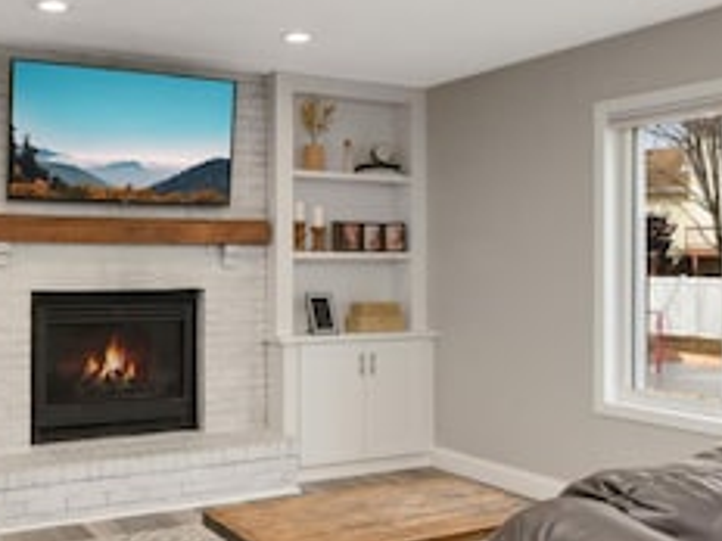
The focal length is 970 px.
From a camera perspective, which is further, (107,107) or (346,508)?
(107,107)

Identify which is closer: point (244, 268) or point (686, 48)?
point (686, 48)

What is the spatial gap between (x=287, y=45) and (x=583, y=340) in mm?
2165

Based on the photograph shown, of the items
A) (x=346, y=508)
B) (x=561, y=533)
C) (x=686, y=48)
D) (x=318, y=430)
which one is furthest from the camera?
(x=318, y=430)

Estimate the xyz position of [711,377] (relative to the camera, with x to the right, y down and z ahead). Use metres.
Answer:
(1.67, 0.51, 4.77)

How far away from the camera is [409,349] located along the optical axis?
6.05 metres

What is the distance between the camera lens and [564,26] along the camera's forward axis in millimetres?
4736

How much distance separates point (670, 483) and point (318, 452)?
4514 millimetres

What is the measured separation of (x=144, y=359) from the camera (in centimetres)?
551

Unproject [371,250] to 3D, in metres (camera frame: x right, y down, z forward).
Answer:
(0.06, -0.13, 6.14)

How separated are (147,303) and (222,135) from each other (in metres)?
1.05

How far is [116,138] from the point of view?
205 inches

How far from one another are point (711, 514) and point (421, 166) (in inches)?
198

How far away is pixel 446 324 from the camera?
19.9 ft

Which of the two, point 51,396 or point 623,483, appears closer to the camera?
point 623,483

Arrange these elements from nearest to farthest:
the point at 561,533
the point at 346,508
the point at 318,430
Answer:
the point at 561,533 → the point at 346,508 → the point at 318,430

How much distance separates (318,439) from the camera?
5.74 m

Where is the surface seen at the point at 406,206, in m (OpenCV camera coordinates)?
(0.28, -0.42, 6.36)

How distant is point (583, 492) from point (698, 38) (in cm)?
369

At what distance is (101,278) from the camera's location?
5357mm

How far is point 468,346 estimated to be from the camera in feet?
19.3

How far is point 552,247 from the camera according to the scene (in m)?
5.28

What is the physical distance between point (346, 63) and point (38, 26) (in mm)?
1720
